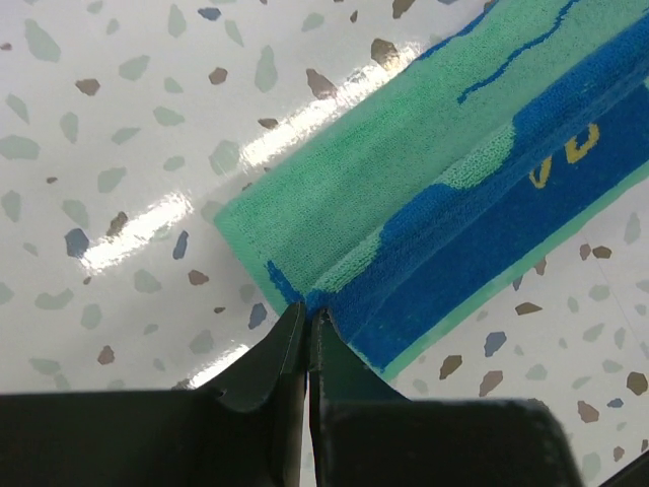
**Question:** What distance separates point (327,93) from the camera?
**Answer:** Looks like 21.8 cm.

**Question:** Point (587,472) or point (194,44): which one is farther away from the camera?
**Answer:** Point (587,472).

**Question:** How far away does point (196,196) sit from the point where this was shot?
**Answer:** Its depth is about 21.5 cm.

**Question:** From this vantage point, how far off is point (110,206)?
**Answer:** About 20.9 cm from the camera.

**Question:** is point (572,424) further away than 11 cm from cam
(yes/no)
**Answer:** Yes.

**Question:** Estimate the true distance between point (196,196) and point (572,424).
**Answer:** approx 28.4 cm

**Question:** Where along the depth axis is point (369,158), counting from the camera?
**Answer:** It's roughly 22.1 cm from the lens.

